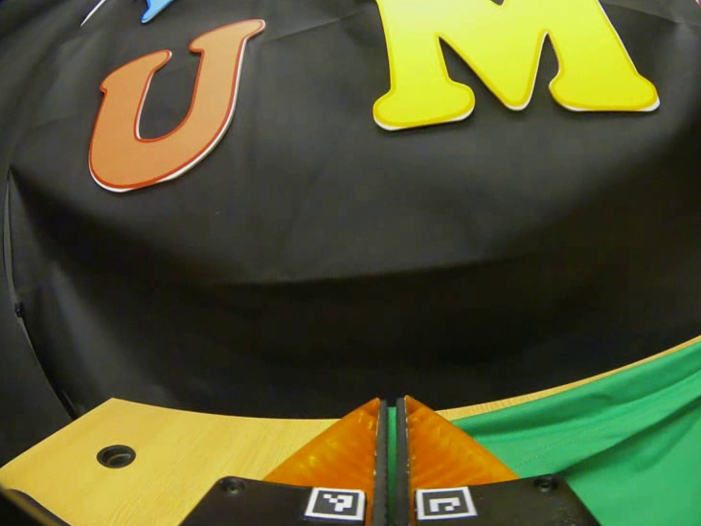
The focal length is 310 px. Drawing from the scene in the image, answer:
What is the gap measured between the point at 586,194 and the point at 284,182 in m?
0.326

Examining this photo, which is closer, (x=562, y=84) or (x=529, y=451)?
(x=529, y=451)

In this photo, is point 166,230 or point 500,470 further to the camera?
point 166,230

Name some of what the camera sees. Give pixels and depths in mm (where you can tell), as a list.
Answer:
- wooden table [189,450]: 243 mm
- green shirt [648,436]

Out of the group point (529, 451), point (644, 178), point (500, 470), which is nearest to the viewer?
point (500, 470)

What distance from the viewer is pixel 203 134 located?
1.042ft

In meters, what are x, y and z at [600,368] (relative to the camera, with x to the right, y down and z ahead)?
(0.322, 0.164, 0.281)

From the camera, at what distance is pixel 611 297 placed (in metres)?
0.263

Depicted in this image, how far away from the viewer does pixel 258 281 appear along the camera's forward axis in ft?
1.052

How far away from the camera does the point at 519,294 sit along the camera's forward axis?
27.8 cm

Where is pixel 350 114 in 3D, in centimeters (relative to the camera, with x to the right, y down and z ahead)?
(-0.5, -17.9, 29.2)

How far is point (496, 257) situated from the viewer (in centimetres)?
27.6

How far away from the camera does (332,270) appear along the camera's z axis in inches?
12.12

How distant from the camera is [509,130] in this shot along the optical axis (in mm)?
260

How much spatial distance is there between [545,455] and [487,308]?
0.177 metres

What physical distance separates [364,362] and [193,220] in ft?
0.868

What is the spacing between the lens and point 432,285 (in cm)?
29.3

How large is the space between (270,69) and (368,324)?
1.210 ft
